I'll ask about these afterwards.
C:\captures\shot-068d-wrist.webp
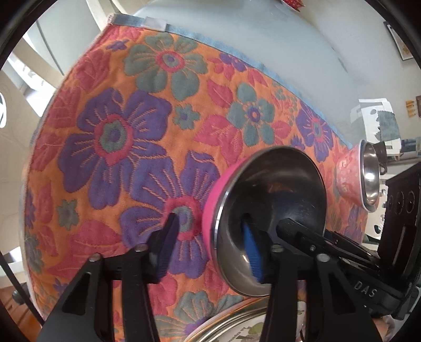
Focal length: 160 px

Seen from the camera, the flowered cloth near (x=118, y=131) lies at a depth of 5 inches.
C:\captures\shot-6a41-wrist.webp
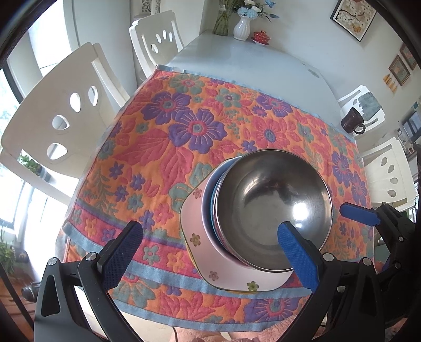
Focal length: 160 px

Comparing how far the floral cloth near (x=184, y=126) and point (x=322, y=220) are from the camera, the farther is the floral cloth near (x=184, y=126).
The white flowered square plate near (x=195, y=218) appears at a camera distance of 8 inches.
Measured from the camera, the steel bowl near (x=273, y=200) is 6 inches away.
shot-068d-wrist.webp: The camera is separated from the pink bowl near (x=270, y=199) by 5 inches.
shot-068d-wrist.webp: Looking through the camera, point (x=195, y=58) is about 6 inches away.
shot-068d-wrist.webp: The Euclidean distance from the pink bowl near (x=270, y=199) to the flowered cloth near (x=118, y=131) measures 6 inches.
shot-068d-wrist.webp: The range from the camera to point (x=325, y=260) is 2 inches.
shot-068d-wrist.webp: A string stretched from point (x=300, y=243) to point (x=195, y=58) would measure 9 inches.
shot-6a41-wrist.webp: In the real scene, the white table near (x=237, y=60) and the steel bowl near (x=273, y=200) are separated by 23 inches, point to point.
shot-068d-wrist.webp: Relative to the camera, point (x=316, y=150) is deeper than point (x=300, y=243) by 4 inches.
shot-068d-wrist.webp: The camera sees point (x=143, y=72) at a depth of 5 inches.
